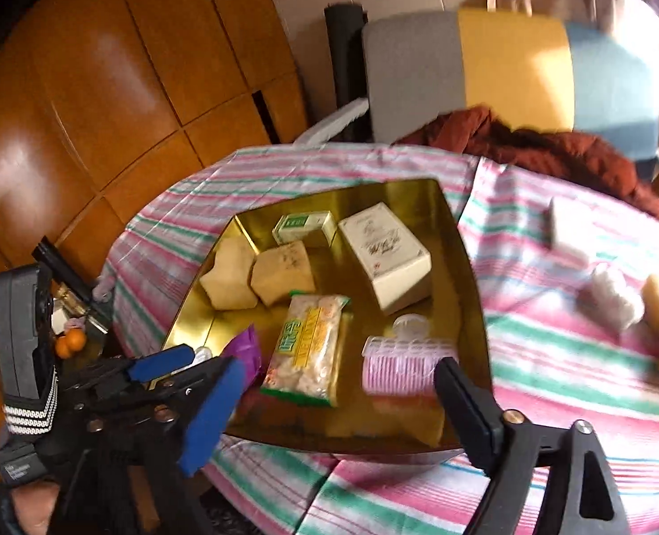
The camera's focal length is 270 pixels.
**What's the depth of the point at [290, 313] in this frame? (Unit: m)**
Measured from the camera, the point at [290, 313] is 0.247 metres away.

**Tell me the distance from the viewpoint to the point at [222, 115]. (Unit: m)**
The estimated depth of the point at [222, 115] from the camera is 0.954 metres.

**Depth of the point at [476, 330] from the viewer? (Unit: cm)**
The point at [476, 330] is at a depth of 17.2 centimetres.

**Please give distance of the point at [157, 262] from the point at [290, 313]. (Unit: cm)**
A string stretched from the point at [157, 262] to the point at [290, 313] would measure 38.5 centimetres.

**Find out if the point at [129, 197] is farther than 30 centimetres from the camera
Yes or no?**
Yes

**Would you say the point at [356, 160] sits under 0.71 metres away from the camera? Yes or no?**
Yes

